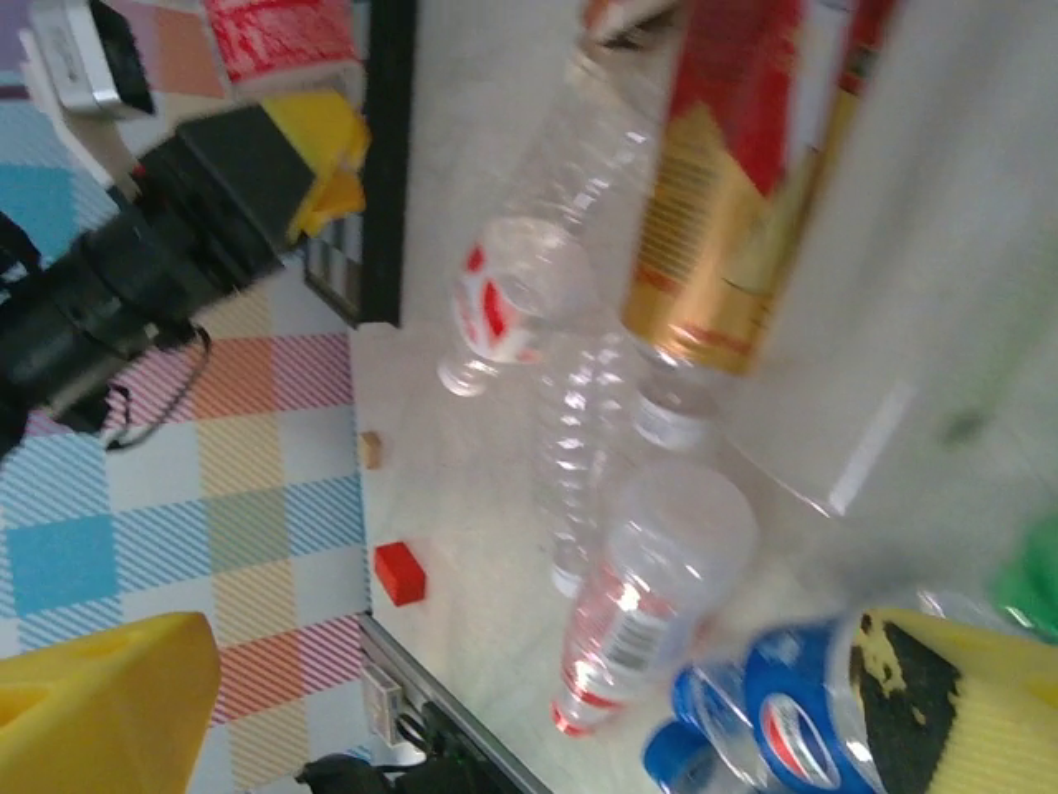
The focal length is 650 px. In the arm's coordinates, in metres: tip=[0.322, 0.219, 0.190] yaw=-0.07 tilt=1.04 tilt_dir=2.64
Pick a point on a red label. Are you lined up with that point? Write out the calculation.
Red label: at (266, 37)
Spot straight below the gripper: (1043, 483)
Offset right in the image ≈ -0.211 m
Offset up in the image ≈ 0.169 m
Image right, in the arm's axes = (cos(yaw), sin(yaw)) = (cos(-0.07), sin(-0.07)) = (0.998, -0.070)
Image up, in the arm's axes = (-sin(yaw), cos(yaw)) = (0.070, 0.998)
Move = offset right × image right + offset up × image up = -0.211 × (0.998, -0.070) + 0.169 × (0.070, 0.998) = (-0.199, 0.183) m
Goal = tip + move = (0.322, 0.219) + (-0.199, 0.183) = (0.123, 0.402) m
Distance to move = √((-0.199)² + 0.183²) = 0.270 m
Lined up (within 0.02 m)? 0.270 ≥ 0.02, so no
